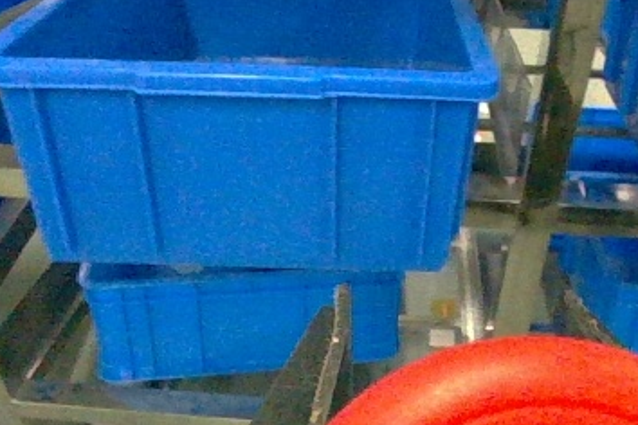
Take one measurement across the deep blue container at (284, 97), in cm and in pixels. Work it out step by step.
Real span ~ 32.4 cm
Opposite edges: (0, 89), (477, 104)
Apparent span = sqrt((477 - 0)**2 + (104 - 89)**2) = 477 px
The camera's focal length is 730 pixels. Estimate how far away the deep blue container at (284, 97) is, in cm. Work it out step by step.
Distance = focal length * real span / apparent span = 730 * 32.4 / 477 = 49.6 cm
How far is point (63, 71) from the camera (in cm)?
47.3
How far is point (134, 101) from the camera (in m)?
0.485
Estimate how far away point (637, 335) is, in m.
1.001
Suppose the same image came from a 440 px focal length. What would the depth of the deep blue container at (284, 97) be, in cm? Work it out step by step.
Distance = focal length * real span / apparent span = 440 * 32.4 / 477 = 29.9 cm
